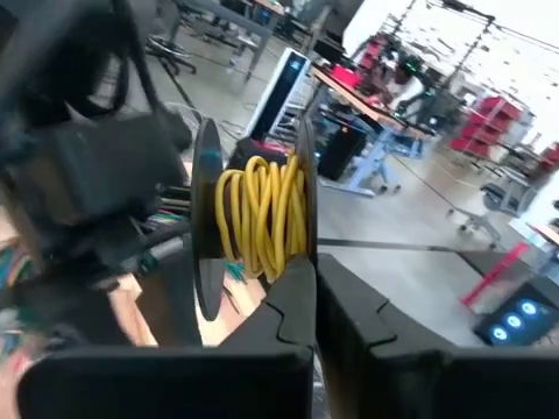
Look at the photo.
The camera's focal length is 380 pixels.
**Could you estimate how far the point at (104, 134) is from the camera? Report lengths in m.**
0.147 m

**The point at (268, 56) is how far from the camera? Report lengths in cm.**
461.7 cm

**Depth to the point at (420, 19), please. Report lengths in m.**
3.558 m

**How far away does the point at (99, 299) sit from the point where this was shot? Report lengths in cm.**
16.5 cm

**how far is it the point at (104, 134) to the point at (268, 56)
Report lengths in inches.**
190.6 in

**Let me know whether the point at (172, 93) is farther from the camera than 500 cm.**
No

